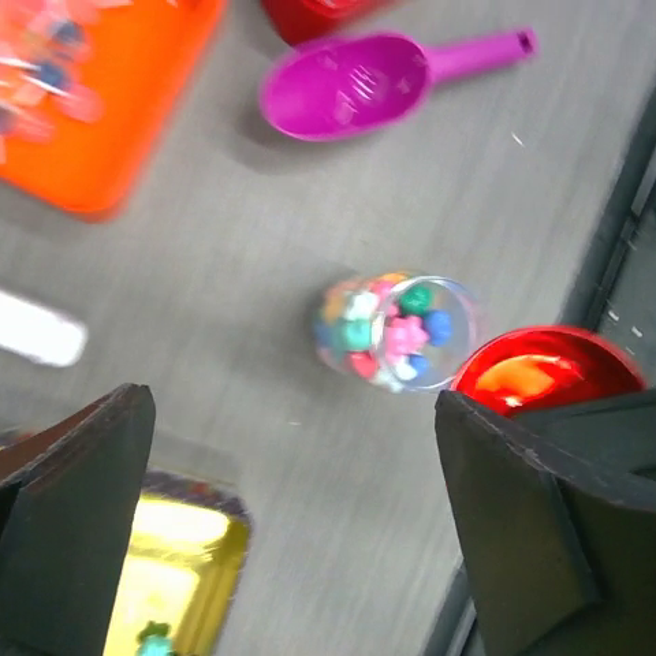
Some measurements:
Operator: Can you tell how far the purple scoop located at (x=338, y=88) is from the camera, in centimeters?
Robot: 36.6
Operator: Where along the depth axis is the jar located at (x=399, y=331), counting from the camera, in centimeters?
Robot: 31.7
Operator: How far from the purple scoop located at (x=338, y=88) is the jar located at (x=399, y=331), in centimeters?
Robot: 17.7
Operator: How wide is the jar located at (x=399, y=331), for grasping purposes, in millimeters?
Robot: 73
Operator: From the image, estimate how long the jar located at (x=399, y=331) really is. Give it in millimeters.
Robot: 107
